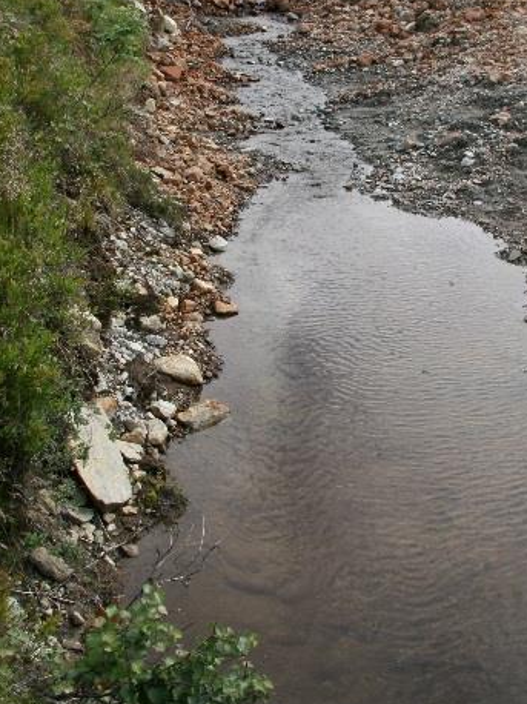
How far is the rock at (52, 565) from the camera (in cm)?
548.4
